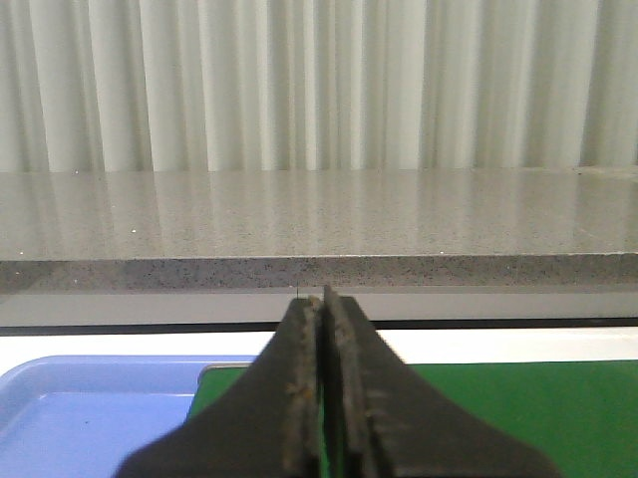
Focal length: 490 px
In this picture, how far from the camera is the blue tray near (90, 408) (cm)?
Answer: 44.8 cm
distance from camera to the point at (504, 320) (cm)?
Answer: 59.9 cm
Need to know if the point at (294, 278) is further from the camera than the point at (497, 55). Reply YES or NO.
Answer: NO
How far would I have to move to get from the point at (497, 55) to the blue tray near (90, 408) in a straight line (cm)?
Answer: 97.6 cm
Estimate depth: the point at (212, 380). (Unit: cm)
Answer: 37.0 cm
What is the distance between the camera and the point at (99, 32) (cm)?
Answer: 103.8 cm
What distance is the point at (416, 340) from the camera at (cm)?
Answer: 56.9 cm
